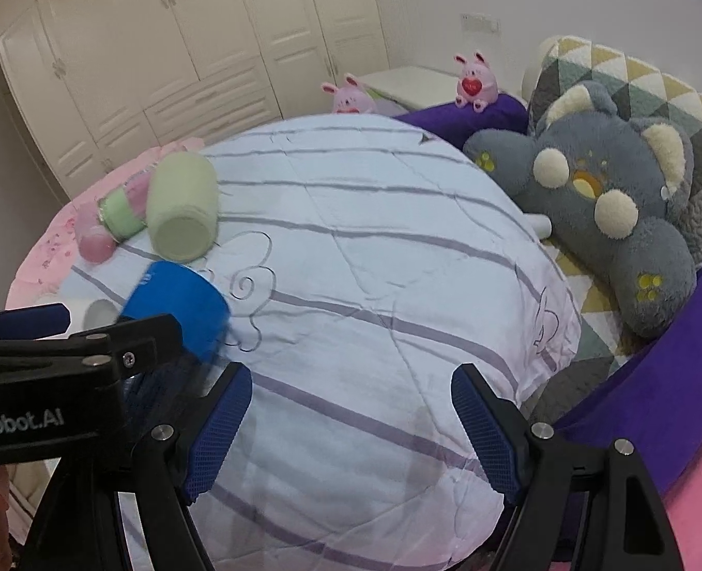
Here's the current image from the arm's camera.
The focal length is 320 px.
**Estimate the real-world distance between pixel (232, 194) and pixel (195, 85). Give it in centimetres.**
175.8 centimetres

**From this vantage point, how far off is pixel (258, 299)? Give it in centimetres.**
21.4 centimetres

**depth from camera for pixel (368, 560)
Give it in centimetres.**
10.4 centimetres

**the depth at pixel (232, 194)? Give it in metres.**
0.325 metres

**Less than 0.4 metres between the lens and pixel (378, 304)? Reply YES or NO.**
YES

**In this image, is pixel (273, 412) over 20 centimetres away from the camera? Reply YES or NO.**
NO

